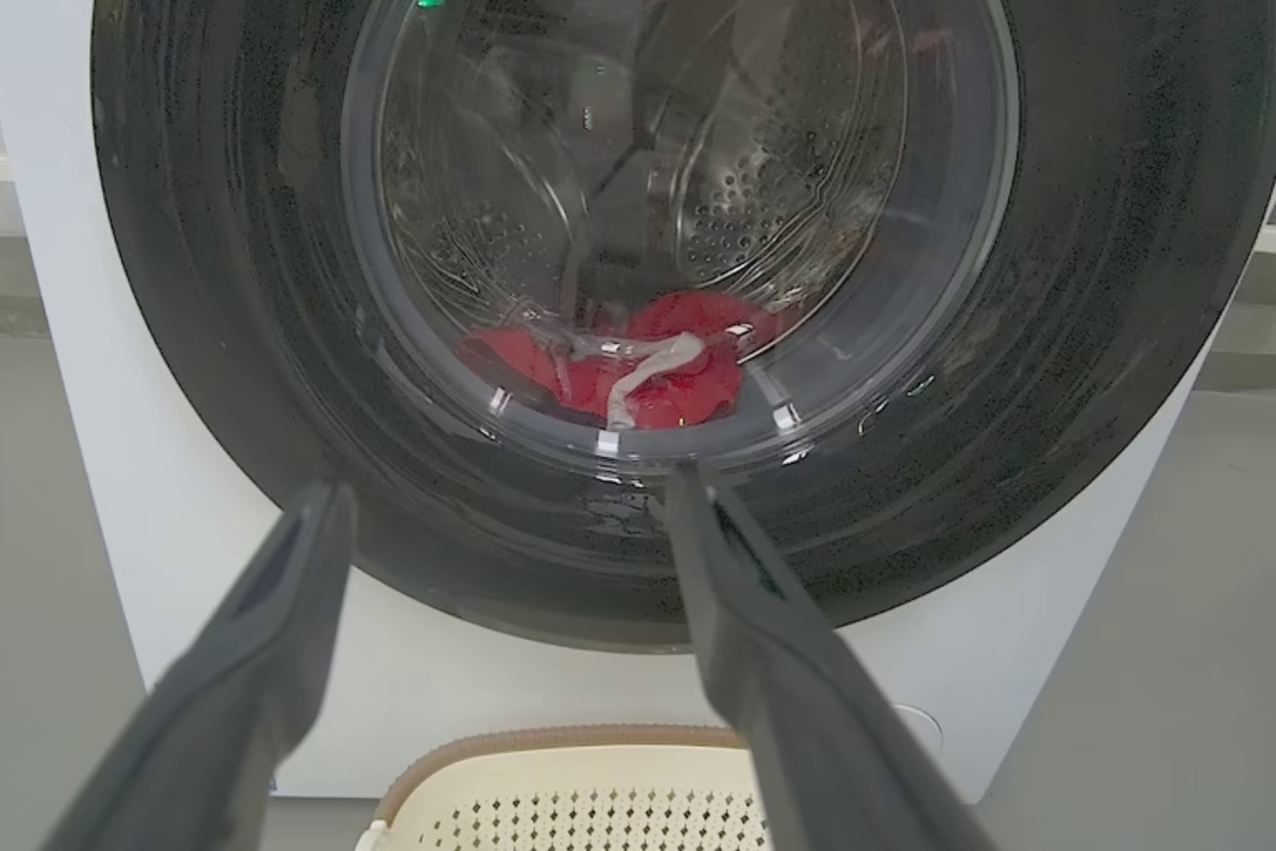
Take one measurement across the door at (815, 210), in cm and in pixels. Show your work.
Actual span ≈ 45.2 cm
Opposite edges: (108, 210), (1265, 210)
Apparent span = 1265 - 108 = 1157 px
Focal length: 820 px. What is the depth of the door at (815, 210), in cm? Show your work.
Depth = focal length × actual span / apparent span = 820 × 45.2 / 1157 = 32.0 cm
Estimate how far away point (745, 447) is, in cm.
42.6
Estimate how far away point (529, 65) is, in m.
0.366
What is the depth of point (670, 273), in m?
0.424
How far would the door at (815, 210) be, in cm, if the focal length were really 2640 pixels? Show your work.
Depth = focal length × actual span / apparent span = 2640 × 45.2 / 1157 = 103.1 cm
